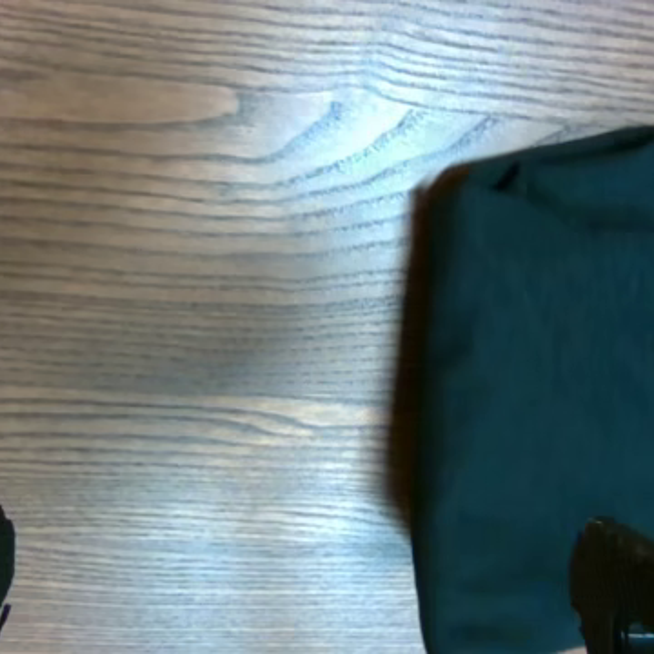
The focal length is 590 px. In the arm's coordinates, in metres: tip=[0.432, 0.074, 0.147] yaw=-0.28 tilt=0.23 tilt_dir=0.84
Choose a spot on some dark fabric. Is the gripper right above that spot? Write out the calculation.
Dark fabric: at (651, 346)
Where the gripper would land: (255, 319)
Error right in the image ≈ 0.157 m
Error up in the image ≈ -0.007 m
Image right, in the arm's axes = (cos(yaw), sin(yaw)) = (cos(-0.28), sin(-0.28)) = (0.961, -0.276)
Image up, in the arm's axes = (-sin(yaw), cos(yaw)) = (0.276, 0.961)
Move = error right × image right + error up × image up = 0.157 × (0.961, -0.276) + (-0.007) × (0.276, 0.961) = (0.149, -0.050) m
New position = tip + move = (0.432, 0.074) + (0.149, -0.050) = (0.581, 0.024) m
Length of the move = √(0.149² + (-0.050)²) = 0.157 m
Lined up (within 0.02 m)? 0.157 ≥ 0.02, so no
